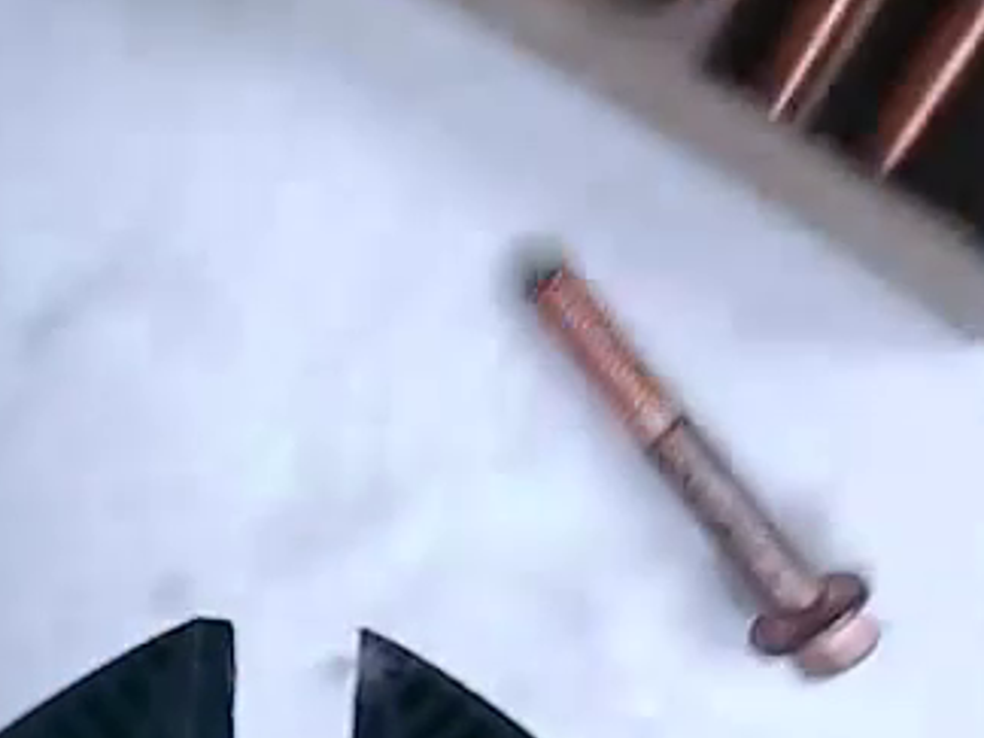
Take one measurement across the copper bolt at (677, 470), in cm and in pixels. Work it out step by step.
Real size ≈ 7.1 cm
Edges: (538, 320), (856, 662)
Size in pixels = √((856 - 538)² + (662 - 320)²) = 467 px
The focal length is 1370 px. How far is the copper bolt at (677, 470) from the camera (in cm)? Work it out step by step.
Distance = focal length · real size / size in pixels = 1370 · 7.1 / 467 = 20.8 cm
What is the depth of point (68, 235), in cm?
20.3
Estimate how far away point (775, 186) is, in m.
0.184
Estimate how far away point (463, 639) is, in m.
0.217
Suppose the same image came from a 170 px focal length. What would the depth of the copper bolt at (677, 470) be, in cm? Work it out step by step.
Distance = focal length · real size / size in pixels = 170 · 7.1 / 467 = 2.6 cm
